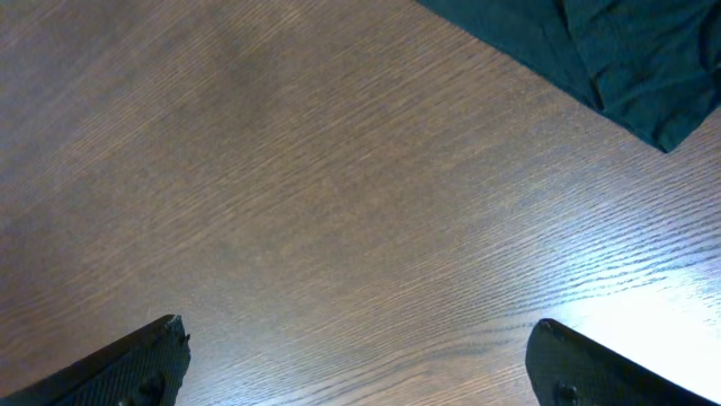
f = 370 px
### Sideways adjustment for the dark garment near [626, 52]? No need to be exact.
0.17 m right

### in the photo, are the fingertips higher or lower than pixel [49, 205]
lower

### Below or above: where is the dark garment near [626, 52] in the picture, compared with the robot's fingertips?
above

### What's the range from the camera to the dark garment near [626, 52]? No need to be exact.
0.22 m

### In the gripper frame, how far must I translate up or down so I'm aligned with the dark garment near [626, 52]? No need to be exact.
0.06 m up

